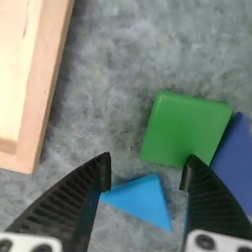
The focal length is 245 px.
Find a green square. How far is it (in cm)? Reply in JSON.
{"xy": [185, 128], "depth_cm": 11.3}
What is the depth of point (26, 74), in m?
0.11
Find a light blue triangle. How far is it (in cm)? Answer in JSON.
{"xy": [142, 198], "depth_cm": 13.1}
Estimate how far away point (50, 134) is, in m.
0.13
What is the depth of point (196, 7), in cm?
10.1
